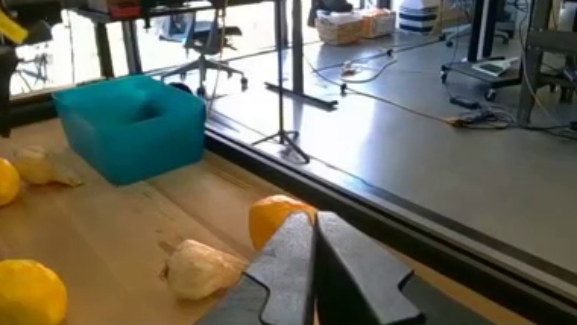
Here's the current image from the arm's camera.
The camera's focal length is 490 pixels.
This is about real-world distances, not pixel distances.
Q1. If I drew a straight line from the point at (96, 193) to the point at (494, 217), how long would it be? Use a full sentence.
A1. The Euclidean distance from the point at (96, 193) to the point at (494, 217) measures 6.4 feet.

Q2. What's the range from the camera to the point at (542, 205)? Use a full sentence.
A2. The distance between the lens and the point at (542, 205) is 7.2 feet.

Q3. Depth estimate for the point at (494, 217), please. Use a full sentence.
A3. The distance between the lens and the point at (494, 217) is 6.9 feet.

Q4. Compare the point at (137, 47) with the point at (319, 205): which one is closer to the camera? Use a full sentence.
A4. Measured from the camera, the closer of the point at (137, 47) and the point at (319, 205) is the point at (319, 205).

Q5. If I'm looking through this camera, how far away is the point at (111, 269)? Use a full sentence.
A5. Looking through the camera, the point at (111, 269) is about 1.2 feet away.

Q6. What's the z-distance of the point at (96, 193) from the camera? Use a full sentence.
A6. Seen from the camera, the point at (96, 193) lies at a depth of 1.6 feet.

